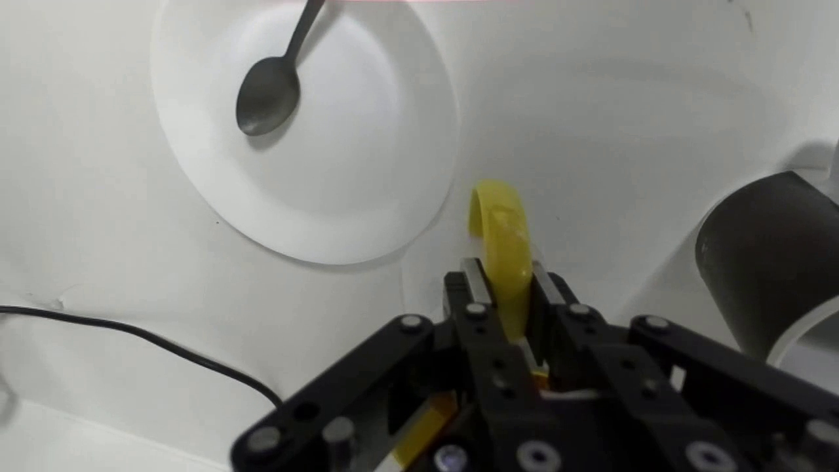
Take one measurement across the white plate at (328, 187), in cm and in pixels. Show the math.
True size ≈ 13.8 cm
Edge pixels: (304, 44), (304, 259)
Apparent size = 259 - 44 = 215 px
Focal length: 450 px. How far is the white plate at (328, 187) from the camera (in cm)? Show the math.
Depth = focal length × true size / apparent size = 450 × 13.8 / 215 = 28.9 cm
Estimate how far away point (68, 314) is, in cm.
43.0
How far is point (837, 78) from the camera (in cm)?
20.7
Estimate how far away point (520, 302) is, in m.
0.153
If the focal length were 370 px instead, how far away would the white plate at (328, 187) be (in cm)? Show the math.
Depth = focal length × true size / apparent size = 370 × 13.8 / 215 = 23.7 cm
